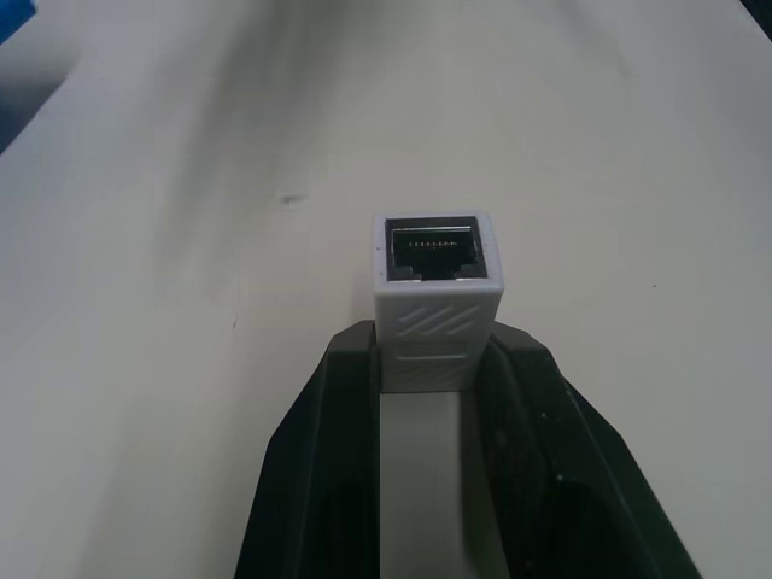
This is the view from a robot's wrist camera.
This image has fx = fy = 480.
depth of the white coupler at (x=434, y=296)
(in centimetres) 7.4
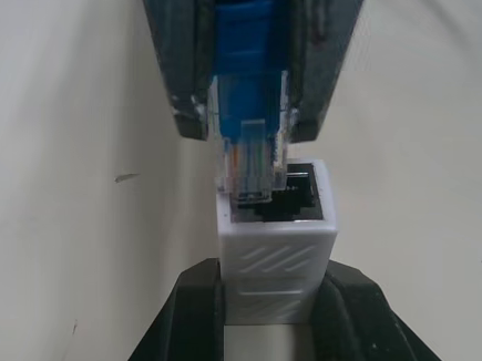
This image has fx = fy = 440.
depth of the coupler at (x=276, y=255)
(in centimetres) 7.6
